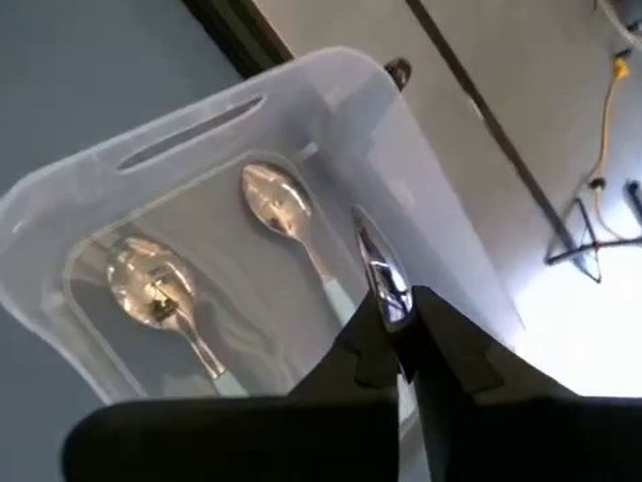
### I want to know how far the spot at pixel (130, 206) is from the camera.
[a] 3 inches
[b] 5 inches
[c] 13 inches
[d] 8 inches
d

### Tell me how far into the scene the spot at pixel (30, 217) sits, measured from the camera.
[a] 4 inches
[b] 7 inches
b

### Say which is nearer to the lens: the shiny silver utensil near (380, 280) or the spot at pixel (309, 276).
[a] the shiny silver utensil near (380, 280)
[b] the spot at pixel (309, 276)
a

### Please tell me whether the spot at pixel (631, 265) or the spot at pixel (159, 316) is farther from the camera.
[a] the spot at pixel (631, 265)
[b] the spot at pixel (159, 316)
a

### How far does the camera sit from the spot at pixel (499, 216)?
[a] 62 inches
[b] 116 inches
a

### Tell me the distance between the spot at pixel (130, 206) and the shiny silver utensil near (380, 280).
[a] 7 inches
[b] 5 inches
b

### How far do you reckon the spot at pixel (631, 265) is from the spot at pixel (499, 216)?
[a] 35 inches
[b] 63 inches
a

### What is the depth value of the spot at pixel (35, 206)?
[a] 4 inches
[b] 7 inches
[c] 2 inches
[d] 3 inches
b

